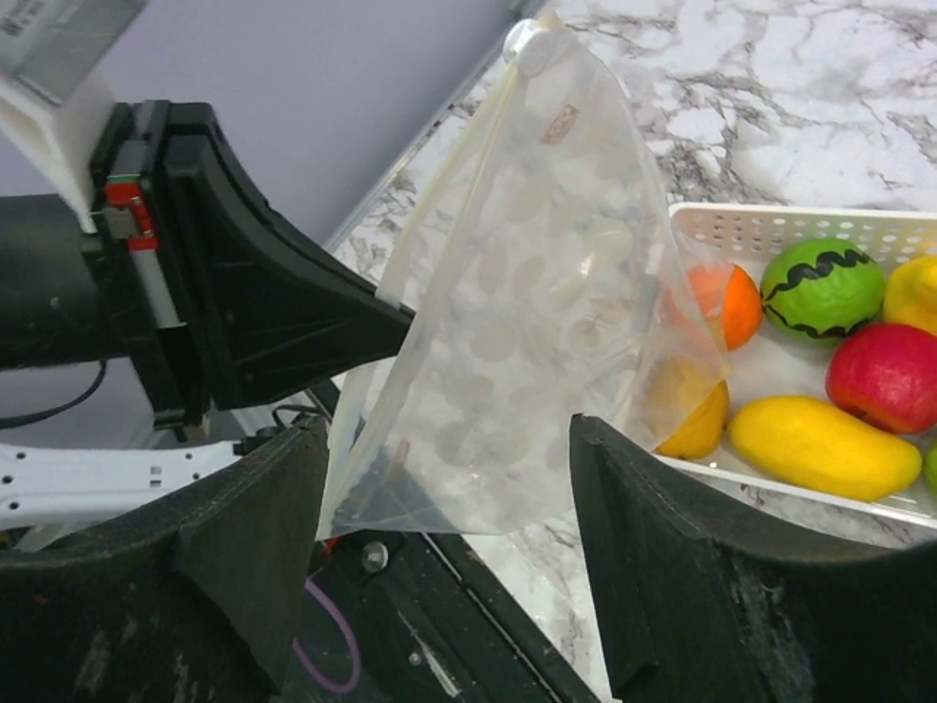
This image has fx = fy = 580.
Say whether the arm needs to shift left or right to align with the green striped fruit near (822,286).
right
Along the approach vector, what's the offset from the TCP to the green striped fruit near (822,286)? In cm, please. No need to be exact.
22
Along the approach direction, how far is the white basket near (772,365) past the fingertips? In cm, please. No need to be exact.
22
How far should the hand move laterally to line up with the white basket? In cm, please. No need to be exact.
26 to the right
